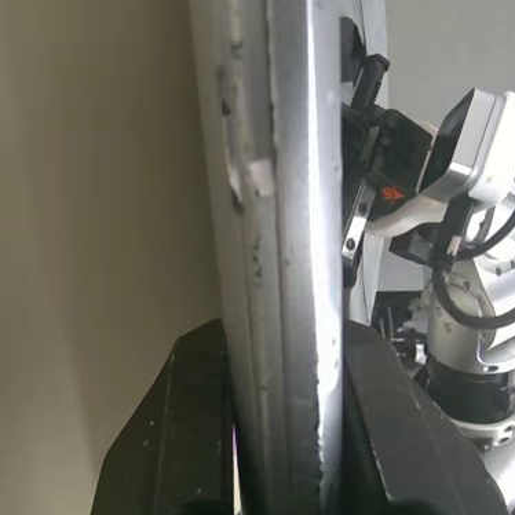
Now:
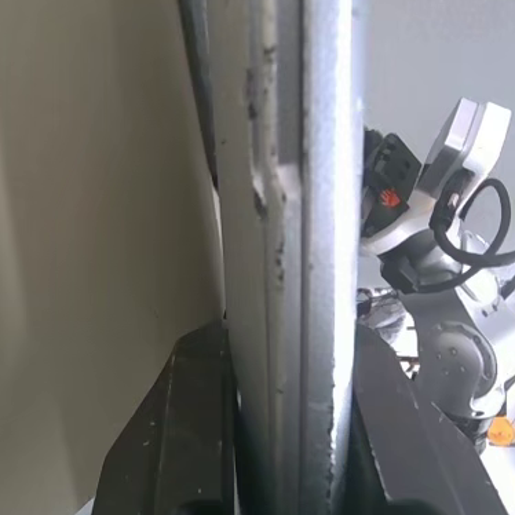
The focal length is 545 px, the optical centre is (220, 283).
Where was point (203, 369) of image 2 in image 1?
on the gripper
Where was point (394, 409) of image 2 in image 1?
on the gripper
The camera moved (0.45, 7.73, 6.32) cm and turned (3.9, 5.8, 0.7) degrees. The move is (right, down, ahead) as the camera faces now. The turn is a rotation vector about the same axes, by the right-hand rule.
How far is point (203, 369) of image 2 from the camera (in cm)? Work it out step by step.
Match in image 1: it moves with the camera, so can't triangulate
Depth ≈ 7.4 cm
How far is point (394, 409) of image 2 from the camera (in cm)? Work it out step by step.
Match in image 1: it moves with the camera, so can't triangulate
Depth ≈ 6.6 cm
